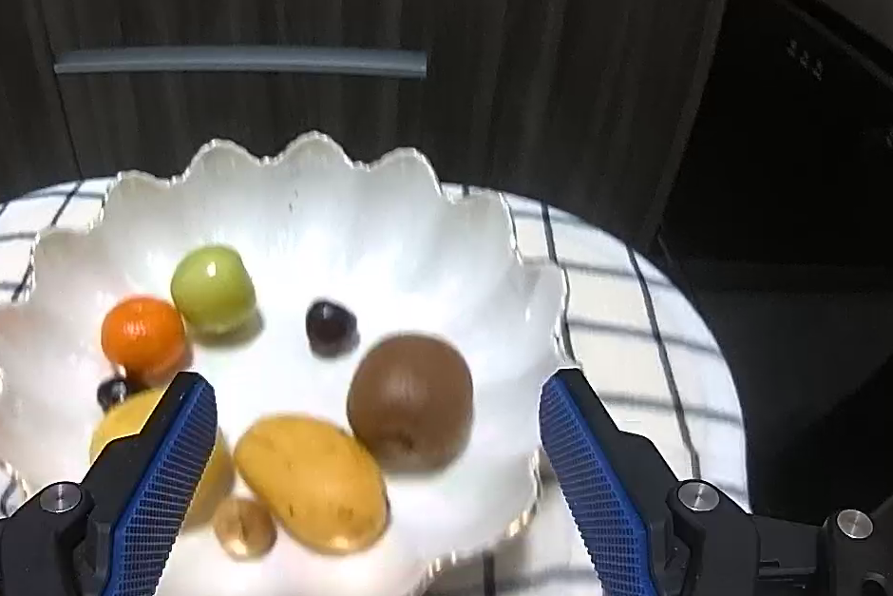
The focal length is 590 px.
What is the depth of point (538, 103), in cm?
81.9
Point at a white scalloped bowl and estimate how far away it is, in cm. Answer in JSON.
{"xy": [317, 223], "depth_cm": 37.3}
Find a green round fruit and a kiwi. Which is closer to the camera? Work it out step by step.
Green round fruit: at (212, 283), depth ≈ 30.7 cm
Kiwi: at (412, 386), depth ≈ 24.6 cm
Comparison: 24.6 < 30.7
Answer: kiwi
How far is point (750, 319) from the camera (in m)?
0.605
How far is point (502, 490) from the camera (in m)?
0.217
